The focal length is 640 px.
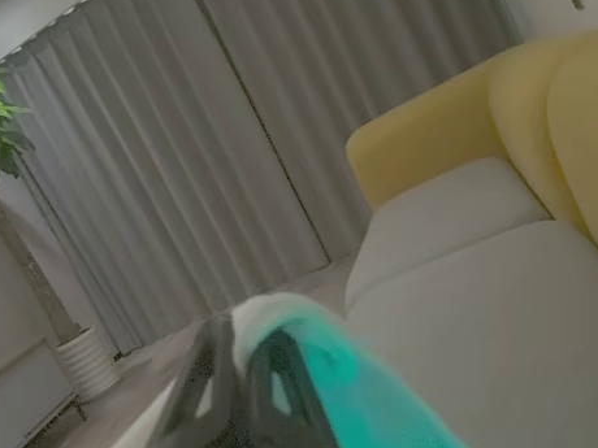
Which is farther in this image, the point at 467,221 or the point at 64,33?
the point at 64,33

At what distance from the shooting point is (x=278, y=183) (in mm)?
3909

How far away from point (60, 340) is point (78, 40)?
1816mm

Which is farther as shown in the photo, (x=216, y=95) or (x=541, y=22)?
(x=216, y=95)

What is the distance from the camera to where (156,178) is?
4.01 m

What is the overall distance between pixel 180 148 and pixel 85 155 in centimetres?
64.5

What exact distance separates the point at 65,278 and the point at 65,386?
1.01 m

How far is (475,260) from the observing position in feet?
4.73

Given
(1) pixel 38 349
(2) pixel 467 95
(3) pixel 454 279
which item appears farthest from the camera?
(1) pixel 38 349

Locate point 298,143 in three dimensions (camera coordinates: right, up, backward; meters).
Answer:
(-0.012, 0.470, -3.849)

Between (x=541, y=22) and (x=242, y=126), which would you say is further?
(x=242, y=126)

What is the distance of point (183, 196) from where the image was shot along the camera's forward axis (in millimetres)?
4019

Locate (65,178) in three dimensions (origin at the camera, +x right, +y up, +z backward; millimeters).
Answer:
(-1523, 300, -4099)

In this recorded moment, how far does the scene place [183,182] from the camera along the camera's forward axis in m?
4.00

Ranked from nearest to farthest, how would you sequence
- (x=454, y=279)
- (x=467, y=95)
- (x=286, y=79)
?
(x=454, y=279)
(x=467, y=95)
(x=286, y=79)

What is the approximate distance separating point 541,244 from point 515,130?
0.66m

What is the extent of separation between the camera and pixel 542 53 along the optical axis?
169.6 centimetres

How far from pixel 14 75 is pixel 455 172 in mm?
2852

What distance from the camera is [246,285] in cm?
403.0

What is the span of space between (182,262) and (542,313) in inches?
129.67

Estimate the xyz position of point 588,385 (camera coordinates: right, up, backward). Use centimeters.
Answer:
(34.8, -19.6, -79.3)

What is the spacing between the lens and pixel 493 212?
179.7 centimetres

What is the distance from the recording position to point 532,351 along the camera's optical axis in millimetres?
925
